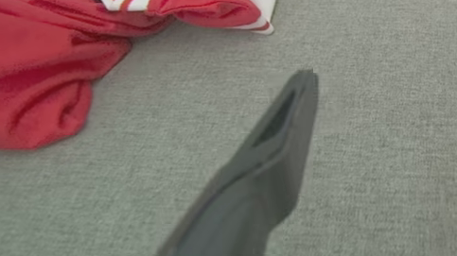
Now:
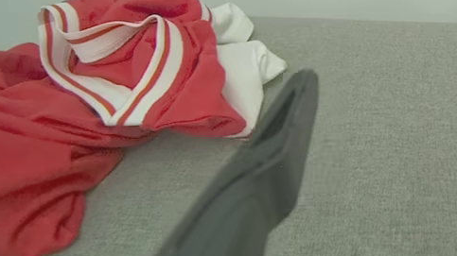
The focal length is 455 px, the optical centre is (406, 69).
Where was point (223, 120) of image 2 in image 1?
[235, 7]
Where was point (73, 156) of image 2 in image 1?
[74, 41]
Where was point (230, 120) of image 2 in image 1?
[242, 7]
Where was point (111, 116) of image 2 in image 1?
[113, 1]
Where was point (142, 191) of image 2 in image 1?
[151, 82]
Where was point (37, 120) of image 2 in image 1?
[33, 2]
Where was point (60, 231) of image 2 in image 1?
[64, 119]
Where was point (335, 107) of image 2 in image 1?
[356, 2]
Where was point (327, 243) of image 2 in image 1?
[352, 134]
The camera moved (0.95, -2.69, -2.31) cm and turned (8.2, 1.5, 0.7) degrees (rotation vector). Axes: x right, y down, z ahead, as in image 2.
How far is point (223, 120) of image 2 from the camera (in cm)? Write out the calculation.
Match in image 1: (235, 7)
Lens distortion: small
With the camera's turn undone = (235, 7) rotated by (-8.2, -1.5, -0.7) degrees = (222, 74)
Disparity in y = 74 - 120 = -46 px
Pixels from centre = 74 - 69 = 5 px
Depth = (focal length * move down - pixels from centre * move ahead) / disparity = (455 * (-2.69) - 5 * (-2.31)) / (-46) = (-1223.95 - (-11.55)) / (-46) = -1212.4 / (-46) = 26.4 cm
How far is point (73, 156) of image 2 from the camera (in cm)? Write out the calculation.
Match in image 1: (74, 41)
Lens distortion: too large to triangulate
Depth by eye ~ 23.5 cm
